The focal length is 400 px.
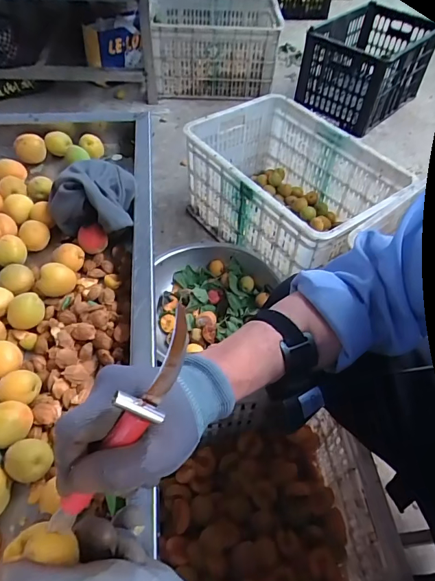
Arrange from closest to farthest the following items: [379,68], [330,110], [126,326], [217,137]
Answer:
1. [126,326]
2. [217,137]
3. [379,68]
4. [330,110]

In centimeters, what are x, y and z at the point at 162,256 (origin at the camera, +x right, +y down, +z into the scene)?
(-13.6, -8.5, 99.9)

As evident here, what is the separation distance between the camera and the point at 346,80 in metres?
1.403

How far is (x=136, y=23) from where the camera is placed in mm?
1604

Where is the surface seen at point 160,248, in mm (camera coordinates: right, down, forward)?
(-162, -119, 1132)

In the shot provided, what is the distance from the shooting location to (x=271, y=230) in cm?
95.3

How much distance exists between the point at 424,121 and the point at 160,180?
1105mm

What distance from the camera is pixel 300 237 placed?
85.9 centimetres

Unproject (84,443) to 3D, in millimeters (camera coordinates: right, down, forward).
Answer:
(-84, 97, 254)

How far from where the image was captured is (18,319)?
50.0cm

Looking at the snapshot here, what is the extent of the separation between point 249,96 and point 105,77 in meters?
0.587

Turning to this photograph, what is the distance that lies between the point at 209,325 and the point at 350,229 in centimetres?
37.1

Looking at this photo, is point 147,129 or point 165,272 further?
point 165,272

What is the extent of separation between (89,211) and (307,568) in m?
0.614

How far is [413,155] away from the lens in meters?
1.450

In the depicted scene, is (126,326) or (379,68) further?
(379,68)

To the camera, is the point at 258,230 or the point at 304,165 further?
the point at 304,165

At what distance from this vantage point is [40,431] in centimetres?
42.8

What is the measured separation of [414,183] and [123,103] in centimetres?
123.2

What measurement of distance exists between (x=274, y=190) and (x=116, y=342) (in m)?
0.893

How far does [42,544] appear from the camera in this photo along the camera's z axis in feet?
0.886

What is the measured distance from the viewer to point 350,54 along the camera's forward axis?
5.122ft

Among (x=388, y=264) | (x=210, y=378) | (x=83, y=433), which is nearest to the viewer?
(x=83, y=433)
